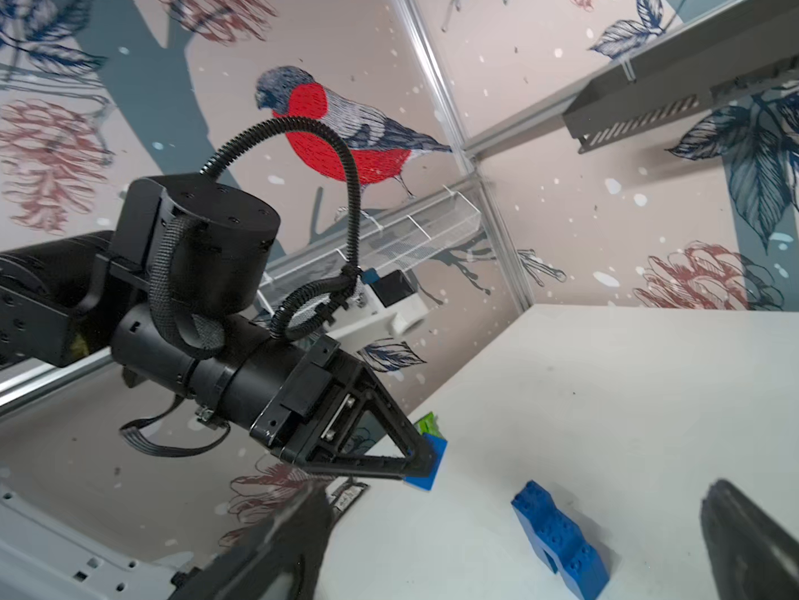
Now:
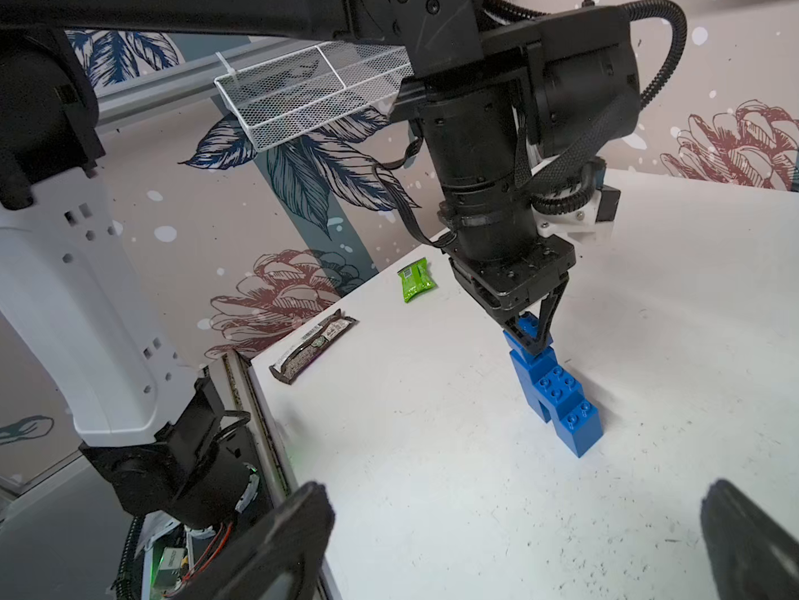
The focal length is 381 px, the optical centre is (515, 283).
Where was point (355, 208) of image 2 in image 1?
hidden
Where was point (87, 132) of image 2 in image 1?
moved
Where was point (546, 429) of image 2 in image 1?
[555, 581]
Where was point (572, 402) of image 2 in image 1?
[573, 546]
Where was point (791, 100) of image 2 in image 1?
[725, 238]
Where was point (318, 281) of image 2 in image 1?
hidden
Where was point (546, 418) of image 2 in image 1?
[554, 568]
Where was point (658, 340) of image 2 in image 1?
[651, 470]
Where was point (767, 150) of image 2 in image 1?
[718, 278]
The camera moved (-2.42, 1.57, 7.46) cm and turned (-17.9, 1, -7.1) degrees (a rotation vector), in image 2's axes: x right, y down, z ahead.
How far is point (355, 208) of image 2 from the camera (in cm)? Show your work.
Match in image 1: hidden, so can't triangulate
Estimated depth ≈ 72.3 cm
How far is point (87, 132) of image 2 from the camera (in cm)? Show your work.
Match in image 1: it moved, so can't triangulate
Estimated depth ≈ 23.7 cm
